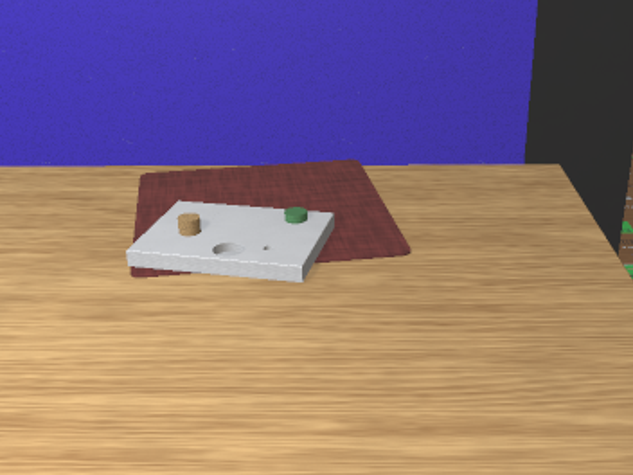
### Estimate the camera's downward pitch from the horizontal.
Roughly 24 degrees.

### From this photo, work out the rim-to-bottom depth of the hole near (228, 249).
Roughly 9 millimeters.

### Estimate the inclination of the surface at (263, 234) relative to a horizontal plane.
Roughly 0 degrees.

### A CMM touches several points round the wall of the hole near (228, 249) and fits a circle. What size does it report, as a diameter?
Roughly 30 millimeters.

